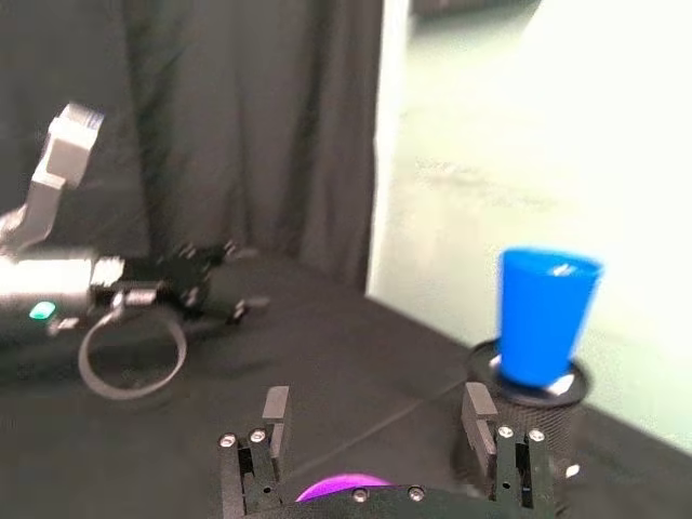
Seen from the camera, which is farther off, the surface at (516, 133) or the surface at (350, 348)? -> the surface at (516, 133)
Seen from the camera, which is farther off, the surface at (492, 198) or the surface at (32, 443)? -> the surface at (492, 198)
Seen from the camera, which is farther off, the surface at (307, 128) or the surface at (120, 177)? -> the surface at (307, 128)
Report the point-to-point distance between the surface at (516, 133) and the surface at (350, 348). -> about 49.9cm
